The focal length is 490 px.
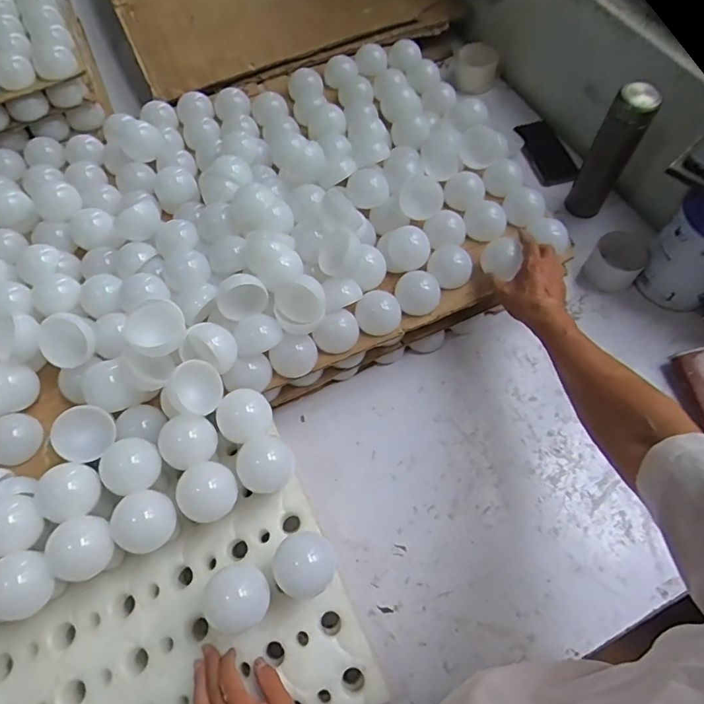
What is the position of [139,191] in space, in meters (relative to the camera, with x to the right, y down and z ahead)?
(-0.345, -0.260, 0.791)

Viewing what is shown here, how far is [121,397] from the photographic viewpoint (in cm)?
61.2

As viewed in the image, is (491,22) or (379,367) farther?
(491,22)

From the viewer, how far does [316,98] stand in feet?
2.86

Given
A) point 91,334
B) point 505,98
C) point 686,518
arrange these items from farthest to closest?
point 505,98 → point 91,334 → point 686,518

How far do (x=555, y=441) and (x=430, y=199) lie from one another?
1.348ft

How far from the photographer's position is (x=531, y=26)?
0.98 metres

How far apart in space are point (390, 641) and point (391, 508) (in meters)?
0.16

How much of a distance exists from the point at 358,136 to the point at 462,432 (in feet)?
1.67

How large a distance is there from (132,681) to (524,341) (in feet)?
2.24

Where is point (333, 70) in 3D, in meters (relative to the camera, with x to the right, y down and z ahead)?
(-0.034, -0.531, 0.921)

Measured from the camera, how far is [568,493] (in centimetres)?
68.4

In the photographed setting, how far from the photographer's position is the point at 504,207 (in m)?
0.76

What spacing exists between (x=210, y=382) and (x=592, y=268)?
633 millimetres

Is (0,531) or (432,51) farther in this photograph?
(432,51)

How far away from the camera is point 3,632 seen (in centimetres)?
55.6

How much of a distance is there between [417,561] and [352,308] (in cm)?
35.7

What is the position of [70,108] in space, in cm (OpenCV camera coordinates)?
(-50.1, -43.4, 87.0)

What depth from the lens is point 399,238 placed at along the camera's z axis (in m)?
0.71

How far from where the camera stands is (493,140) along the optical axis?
0.78m

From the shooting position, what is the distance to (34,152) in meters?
0.85

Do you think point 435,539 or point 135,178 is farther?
point 135,178

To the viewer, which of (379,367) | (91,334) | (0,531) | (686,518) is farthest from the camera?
(379,367)
